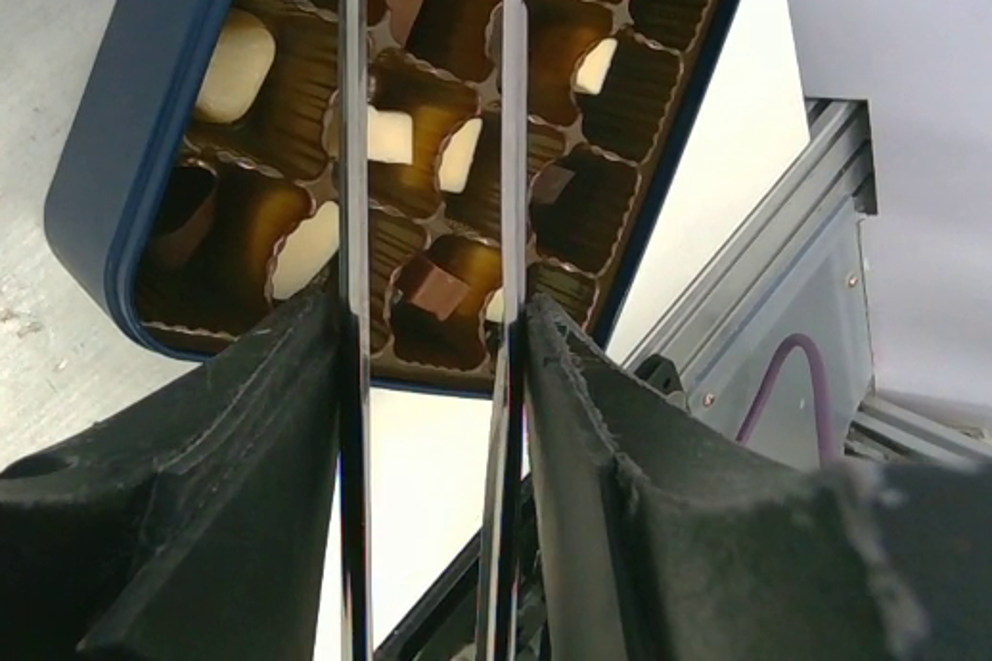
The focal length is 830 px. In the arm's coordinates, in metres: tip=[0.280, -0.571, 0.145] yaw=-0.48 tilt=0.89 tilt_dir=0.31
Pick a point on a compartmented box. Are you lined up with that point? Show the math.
Compartmented box: pixel (192, 196)
Where the gripper would land, going straight down: (187, 187)
Gap right in the image ≈ 0.000 m
Gap up in the image ≈ -0.002 m
Image right, in the arm's axes = (cos(yaw), sin(yaw)) = (cos(-0.48), sin(-0.48)) = (0.887, -0.462)
Image up, in the arm's axes = (-sin(yaw), cos(yaw)) = (0.462, 0.887)
Move = gap right * image right + gap up * image up = 0.000 * (0.887, -0.462) + (-0.002) * (0.462, 0.887) = (-0.001, -0.002) m
Target = tip + move = (0.280, -0.571) + (-0.001, -0.002) = (0.279, -0.573) m
Distance to move = sqrt((-0.001)^2 + (-0.002)^2) = 0.002 m
Lined up (within 0.02 m)? 0.002 < 0.02, so yes
